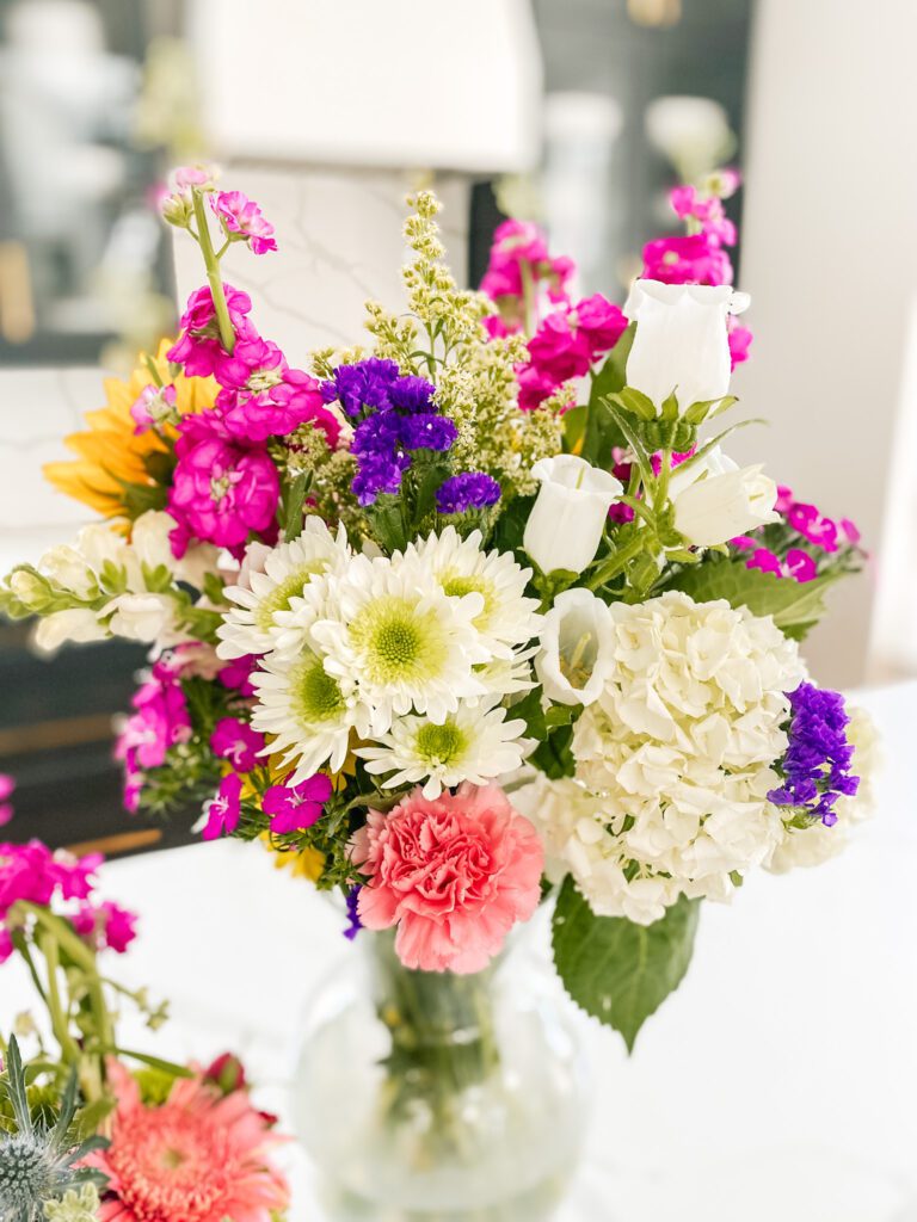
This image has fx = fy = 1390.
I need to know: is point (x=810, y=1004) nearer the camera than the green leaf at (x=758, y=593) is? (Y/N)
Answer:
N
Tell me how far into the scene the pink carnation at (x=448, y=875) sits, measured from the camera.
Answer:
48.1 cm
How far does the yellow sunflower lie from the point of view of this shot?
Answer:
54.9 cm
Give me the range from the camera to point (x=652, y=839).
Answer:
48.8 cm
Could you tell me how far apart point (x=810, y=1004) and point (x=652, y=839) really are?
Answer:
32.2 cm
